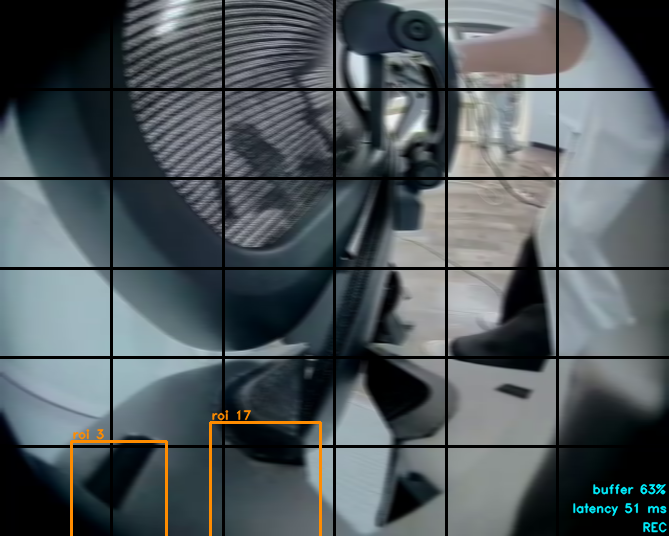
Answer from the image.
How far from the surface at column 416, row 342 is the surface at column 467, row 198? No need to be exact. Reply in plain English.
Just about 144 centimeters.

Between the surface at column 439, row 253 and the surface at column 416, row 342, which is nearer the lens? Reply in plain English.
The surface at column 416, row 342 is closest.

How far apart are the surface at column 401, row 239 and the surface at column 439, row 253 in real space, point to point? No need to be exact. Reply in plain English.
Estimated: 34 centimeters.

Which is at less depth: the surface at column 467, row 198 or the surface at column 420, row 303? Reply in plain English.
The surface at column 420, row 303, I think.

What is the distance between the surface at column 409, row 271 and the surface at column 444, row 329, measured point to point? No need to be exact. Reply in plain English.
49 centimeters or so.

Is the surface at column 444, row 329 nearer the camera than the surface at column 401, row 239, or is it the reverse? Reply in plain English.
The surface at column 444, row 329.

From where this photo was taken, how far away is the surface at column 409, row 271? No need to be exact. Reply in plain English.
It's about 116 centimeters away.

